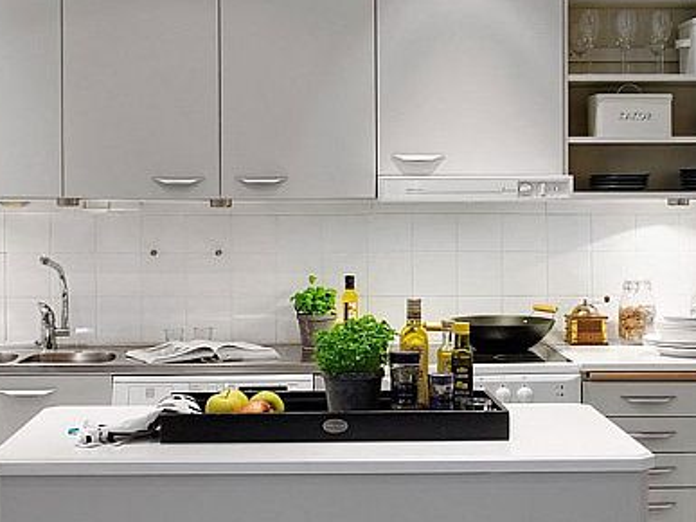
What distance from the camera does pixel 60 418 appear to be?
3300mm

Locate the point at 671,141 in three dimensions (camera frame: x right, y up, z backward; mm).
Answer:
(1098, 405, -5100)

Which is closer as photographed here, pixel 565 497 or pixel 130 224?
pixel 565 497

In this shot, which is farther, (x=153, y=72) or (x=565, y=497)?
(x=153, y=72)

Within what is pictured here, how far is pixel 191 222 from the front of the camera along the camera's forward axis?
214 inches

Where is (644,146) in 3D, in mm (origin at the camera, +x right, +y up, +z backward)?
(1078, 415, -5464)

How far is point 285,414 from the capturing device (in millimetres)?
2931

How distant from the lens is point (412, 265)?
5.45 m

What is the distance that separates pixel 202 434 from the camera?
295 cm

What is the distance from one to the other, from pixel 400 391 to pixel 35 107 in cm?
234

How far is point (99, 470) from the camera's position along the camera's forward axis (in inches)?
109

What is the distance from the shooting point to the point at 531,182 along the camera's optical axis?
16.6 ft

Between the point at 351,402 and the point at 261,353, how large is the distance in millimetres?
1989

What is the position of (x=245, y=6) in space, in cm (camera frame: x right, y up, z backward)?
(-34, 85, -503)

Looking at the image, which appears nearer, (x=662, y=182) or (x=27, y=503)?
(x=27, y=503)

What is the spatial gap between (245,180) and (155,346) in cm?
71

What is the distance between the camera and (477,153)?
5.07 m

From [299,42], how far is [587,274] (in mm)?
1361

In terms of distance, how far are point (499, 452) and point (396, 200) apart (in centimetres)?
228

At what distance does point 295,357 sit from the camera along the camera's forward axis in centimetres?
501

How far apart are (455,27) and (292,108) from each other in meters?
0.61
